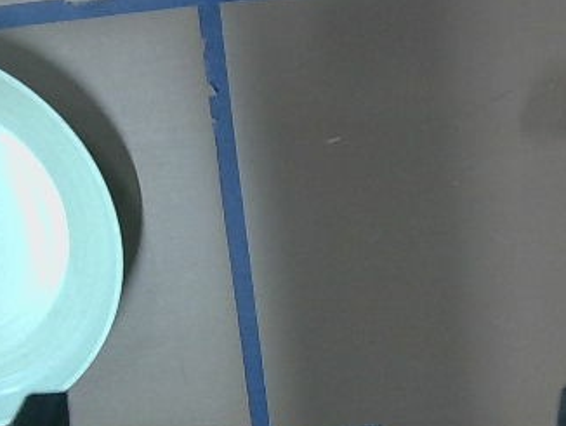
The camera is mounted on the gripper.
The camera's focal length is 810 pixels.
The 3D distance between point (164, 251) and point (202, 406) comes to 3.5 in.
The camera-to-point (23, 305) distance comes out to 15.7 in.
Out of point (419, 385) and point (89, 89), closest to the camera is point (89, 89).
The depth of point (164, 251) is 15.6 in.
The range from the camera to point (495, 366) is 16.7 in.
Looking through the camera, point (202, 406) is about 16.9 in away.
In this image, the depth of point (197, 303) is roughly 16.0 in.
